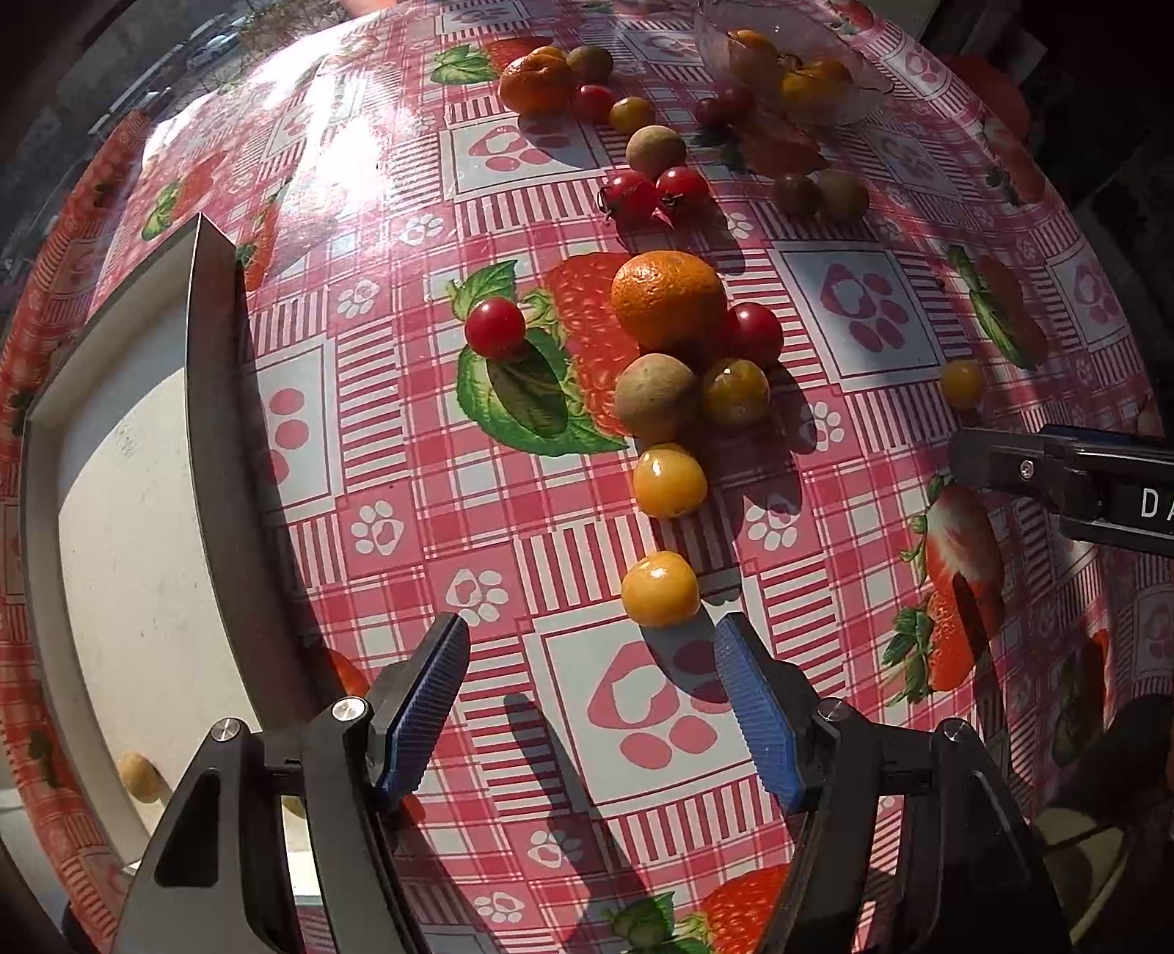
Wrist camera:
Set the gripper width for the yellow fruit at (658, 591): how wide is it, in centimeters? 2.1 cm
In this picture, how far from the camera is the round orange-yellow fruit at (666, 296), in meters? 0.118 m
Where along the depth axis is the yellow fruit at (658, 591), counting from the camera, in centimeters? 11.9 cm
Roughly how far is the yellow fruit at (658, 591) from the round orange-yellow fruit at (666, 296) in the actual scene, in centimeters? 8.2 cm
